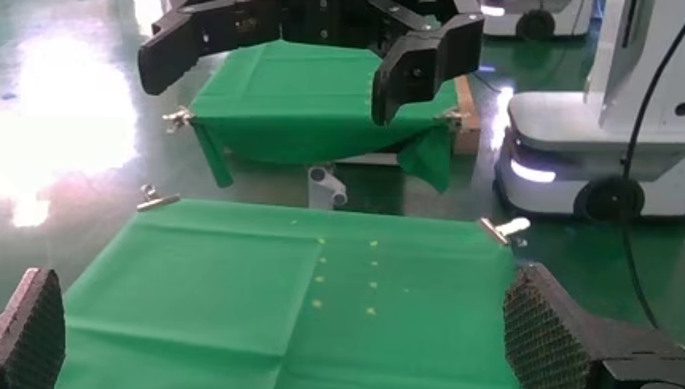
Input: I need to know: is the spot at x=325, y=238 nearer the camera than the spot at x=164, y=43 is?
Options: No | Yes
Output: No
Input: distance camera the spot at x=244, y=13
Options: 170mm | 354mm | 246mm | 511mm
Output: 354mm
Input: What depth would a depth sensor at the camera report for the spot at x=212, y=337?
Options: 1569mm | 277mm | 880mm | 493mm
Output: 880mm
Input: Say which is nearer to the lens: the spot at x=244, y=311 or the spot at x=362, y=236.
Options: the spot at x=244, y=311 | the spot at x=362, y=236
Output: the spot at x=244, y=311
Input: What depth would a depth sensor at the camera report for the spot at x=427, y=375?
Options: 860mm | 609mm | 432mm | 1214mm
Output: 860mm
